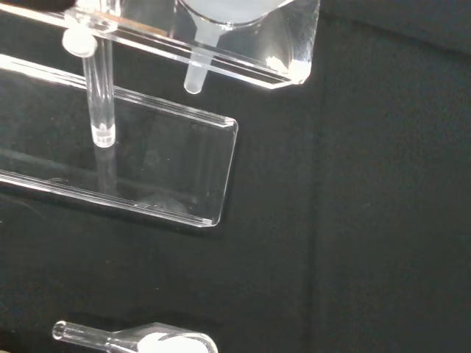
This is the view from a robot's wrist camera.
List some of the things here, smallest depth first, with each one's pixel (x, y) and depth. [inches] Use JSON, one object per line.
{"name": "clear glass tube", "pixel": [98, 69], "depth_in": 9.9}
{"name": "clear glass flask", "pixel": [154, 337], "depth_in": 11.4}
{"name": "clear acrylic rack", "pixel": [87, 137], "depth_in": 13.5}

